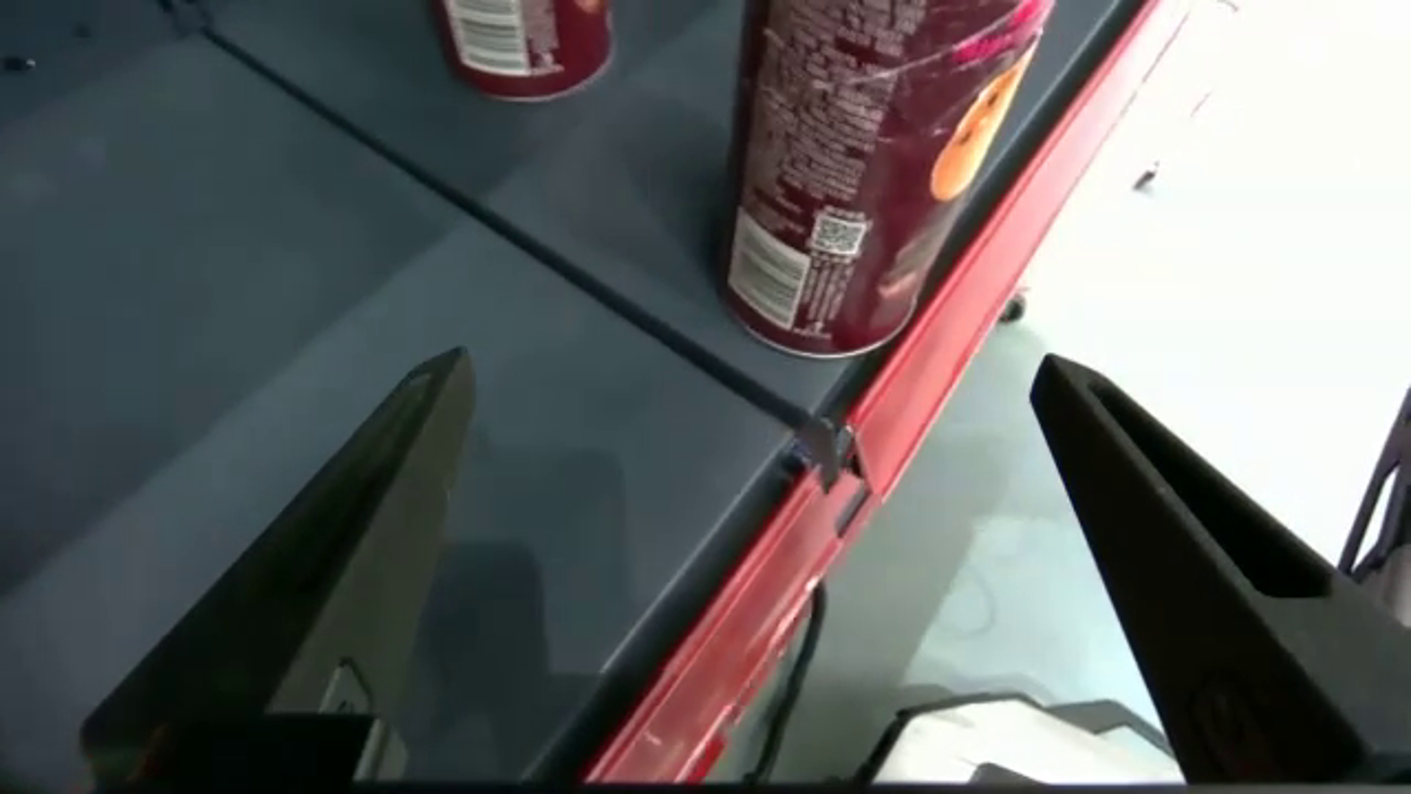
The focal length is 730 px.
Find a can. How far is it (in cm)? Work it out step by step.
Position in the image: (532, 45)
Edges: (450, 50), (611, 50)
Span in the image = 611 − 450 = 161 px
Physical span ≈ 5.8 cm
Distance from the camera = focal length × physical span / span in the image = 730 × 5.8 / 161 = 26.3 cm
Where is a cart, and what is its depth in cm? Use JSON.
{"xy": [296, 219], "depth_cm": 24.4}
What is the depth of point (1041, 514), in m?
1.223
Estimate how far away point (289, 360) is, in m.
0.219
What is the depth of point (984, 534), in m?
1.202
